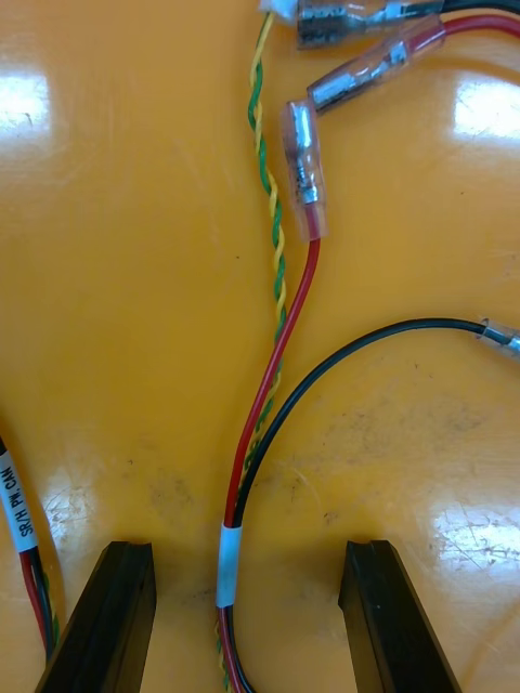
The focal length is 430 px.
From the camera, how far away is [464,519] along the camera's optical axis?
98 millimetres

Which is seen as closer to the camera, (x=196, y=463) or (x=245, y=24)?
(x=245, y=24)

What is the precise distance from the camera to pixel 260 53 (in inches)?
2.83

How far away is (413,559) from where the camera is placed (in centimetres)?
10.1

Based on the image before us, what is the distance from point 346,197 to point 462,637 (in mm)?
111

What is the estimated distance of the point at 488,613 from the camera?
10.5cm

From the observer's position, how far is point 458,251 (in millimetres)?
83

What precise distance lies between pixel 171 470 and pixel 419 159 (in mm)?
80

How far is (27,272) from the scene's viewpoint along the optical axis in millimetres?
83

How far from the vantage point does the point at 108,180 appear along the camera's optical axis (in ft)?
0.258

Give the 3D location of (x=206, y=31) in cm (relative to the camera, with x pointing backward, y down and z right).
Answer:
(-7.3, -5.4, -0.8)

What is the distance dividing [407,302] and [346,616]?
72 mm

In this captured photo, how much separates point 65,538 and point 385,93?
0.114 m

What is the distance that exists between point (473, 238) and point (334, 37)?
0.144 ft

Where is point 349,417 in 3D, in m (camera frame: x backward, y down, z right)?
(-0.091, 0.015, 0.021)

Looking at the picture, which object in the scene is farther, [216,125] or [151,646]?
[151,646]

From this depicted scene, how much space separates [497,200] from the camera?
8.0cm

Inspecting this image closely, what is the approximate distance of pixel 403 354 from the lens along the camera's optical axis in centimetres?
8.8

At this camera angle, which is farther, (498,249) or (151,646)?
(151,646)

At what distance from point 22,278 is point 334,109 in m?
0.066

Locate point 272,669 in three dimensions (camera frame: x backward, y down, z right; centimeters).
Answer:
(-10.9, 8.3, 0.6)
